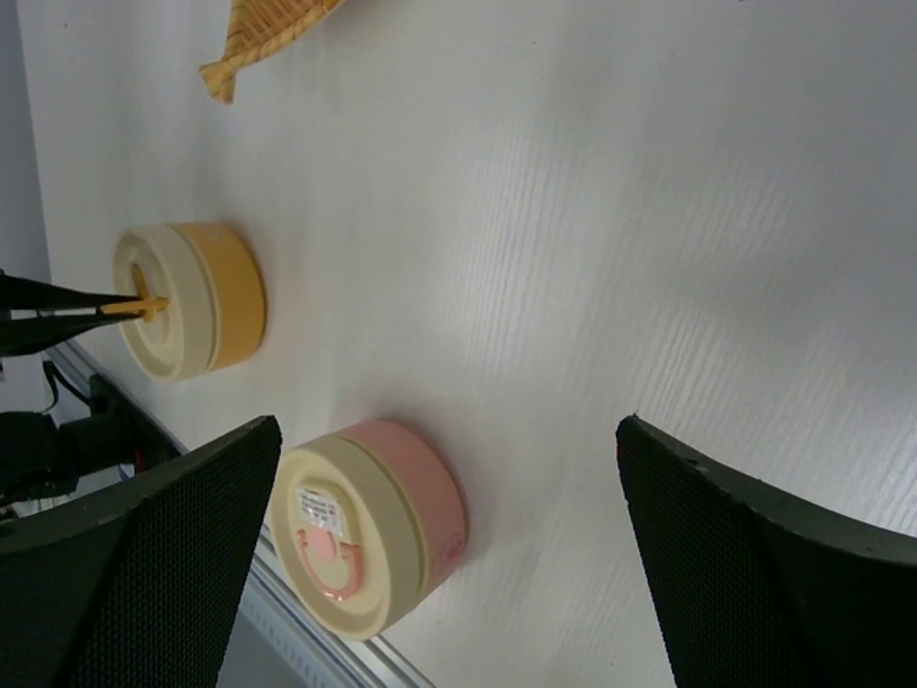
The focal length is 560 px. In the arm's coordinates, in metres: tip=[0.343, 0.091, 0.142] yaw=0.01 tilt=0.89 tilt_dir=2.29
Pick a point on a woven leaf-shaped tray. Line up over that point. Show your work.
Woven leaf-shaped tray: at (265, 27)
Where the gripper would land: (628, 341)
Error right in the image ~ -0.204 m
Error up in the image ~ 0.152 m
Image right, in the arm's axes = (cos(yaw), sin(yaw)) = (cos(0.01), sin(0.01)) = (1.000, 0.010)
Image up, in the arm's axes = (-sin(yaw), cos(yaw)) = (-0.010, 1.000)
Move = error right * image right + error up * image up = -0.204 * (1.000, 0.010) + 0.152 * (-0.010, 1.000) = (-0.206, 0.150) m
Target = tip + move = (0.343, 0.091) + (-0.206, 0.150) = (0.137, 0.241) m
Distance to move = sqrt((-0.206)**2 + 0.150**2) = 0.255 m
Lined up to begin with (within 0.02 m)? 0.255 >= 0.02, so no
